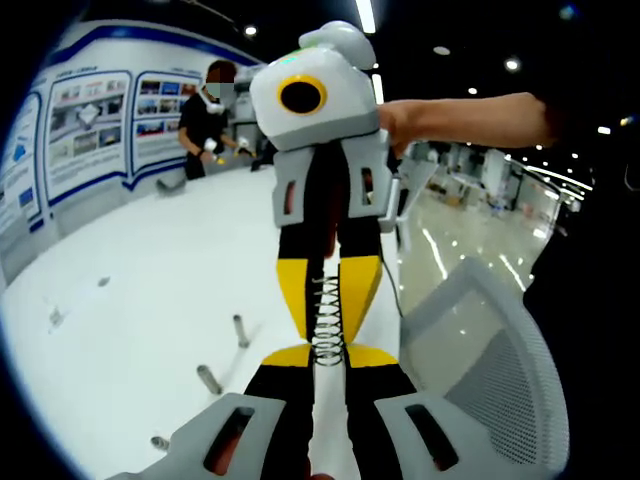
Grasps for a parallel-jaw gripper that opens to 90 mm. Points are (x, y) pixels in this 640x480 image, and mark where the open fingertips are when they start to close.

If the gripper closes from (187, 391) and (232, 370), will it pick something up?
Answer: Yes

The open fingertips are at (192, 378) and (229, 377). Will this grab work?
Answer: Yes

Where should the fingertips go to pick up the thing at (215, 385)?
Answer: [[187, 384], [233, 377]]

